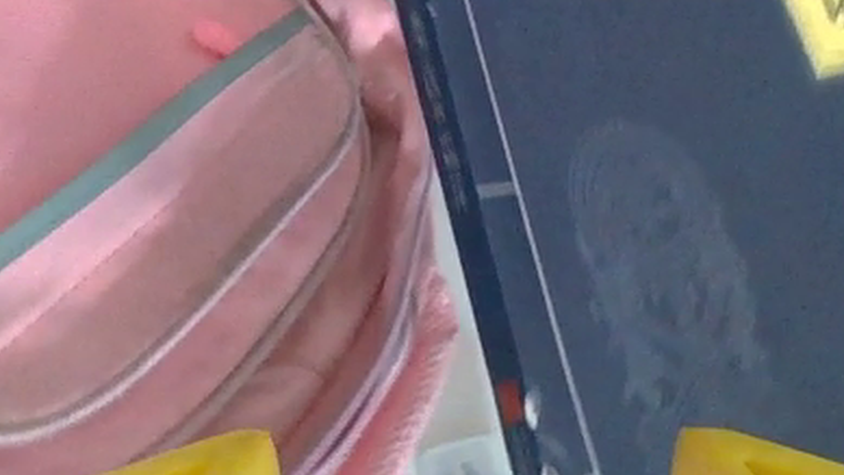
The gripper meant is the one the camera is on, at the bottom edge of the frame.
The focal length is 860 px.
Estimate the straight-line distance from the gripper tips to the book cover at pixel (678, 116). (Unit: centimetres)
It measures 9.2 cm.
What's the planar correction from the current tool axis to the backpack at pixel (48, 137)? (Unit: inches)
Shift 5.4 in left and 1.8 in down.
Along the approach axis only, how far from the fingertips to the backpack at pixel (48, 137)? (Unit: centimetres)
Approx. 17.8 cm.
